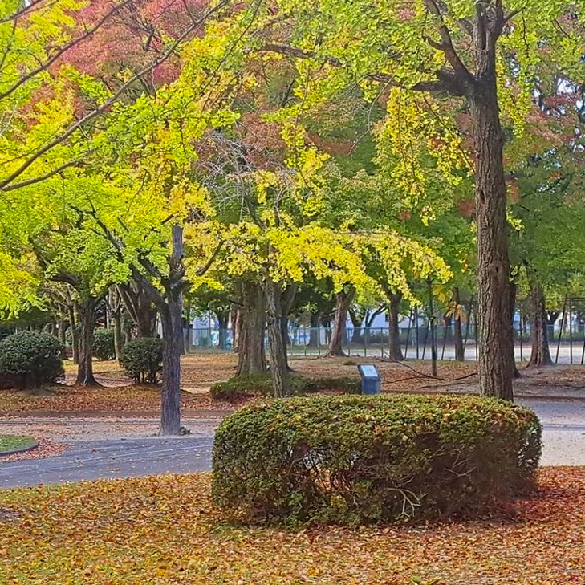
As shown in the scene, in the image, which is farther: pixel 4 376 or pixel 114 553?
pixel 4 376

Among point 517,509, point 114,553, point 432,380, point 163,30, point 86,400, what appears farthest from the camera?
point 432,380

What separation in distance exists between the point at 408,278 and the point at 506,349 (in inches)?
901

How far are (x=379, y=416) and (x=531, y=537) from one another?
159cm

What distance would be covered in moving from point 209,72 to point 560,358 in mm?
45028

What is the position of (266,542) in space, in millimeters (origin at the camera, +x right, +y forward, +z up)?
(-214, 7781, -2023)

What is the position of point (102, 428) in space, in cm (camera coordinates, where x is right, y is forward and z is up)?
(-403, 2042, -289)

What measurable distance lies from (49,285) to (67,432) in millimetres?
19966

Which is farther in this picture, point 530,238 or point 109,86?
point 530,238

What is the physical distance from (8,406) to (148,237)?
33.8 feet

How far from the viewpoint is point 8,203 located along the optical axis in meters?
16.7

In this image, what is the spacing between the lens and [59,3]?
34.5ft

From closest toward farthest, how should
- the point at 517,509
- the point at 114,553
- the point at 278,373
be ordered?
the point at 114,553
the point at 517,509
the point at 278,373

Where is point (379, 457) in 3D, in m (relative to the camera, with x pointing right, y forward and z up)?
(0.73, 8.16, -1.39)

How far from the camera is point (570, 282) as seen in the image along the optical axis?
1585 inches

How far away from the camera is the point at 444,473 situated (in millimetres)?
8330

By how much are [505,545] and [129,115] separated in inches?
209

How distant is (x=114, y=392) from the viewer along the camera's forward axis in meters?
28.7

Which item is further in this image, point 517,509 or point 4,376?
point 4,376

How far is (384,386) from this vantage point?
101ft

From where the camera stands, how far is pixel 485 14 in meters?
10.6

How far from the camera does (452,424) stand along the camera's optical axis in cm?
819

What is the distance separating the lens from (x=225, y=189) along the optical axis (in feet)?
59.1
